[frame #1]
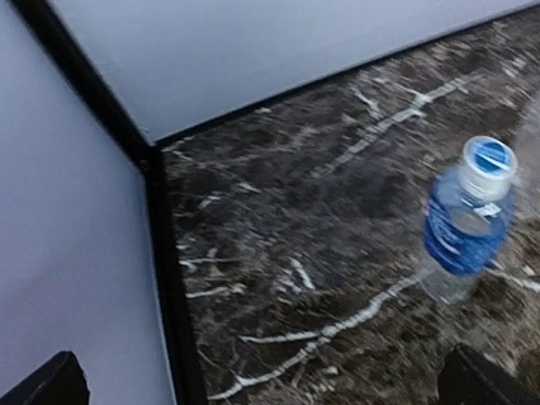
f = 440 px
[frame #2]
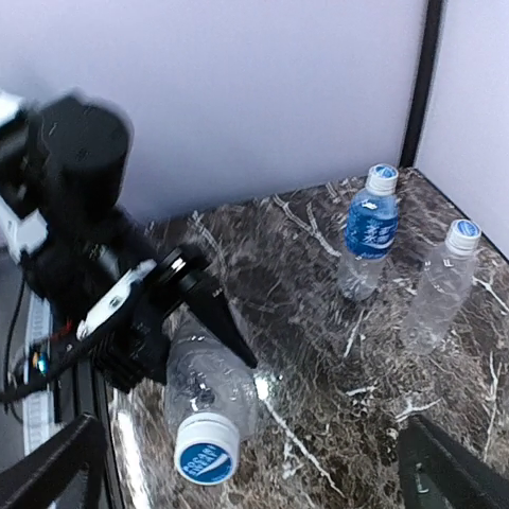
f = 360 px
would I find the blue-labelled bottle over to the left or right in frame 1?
Right
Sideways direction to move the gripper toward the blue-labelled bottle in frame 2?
Right
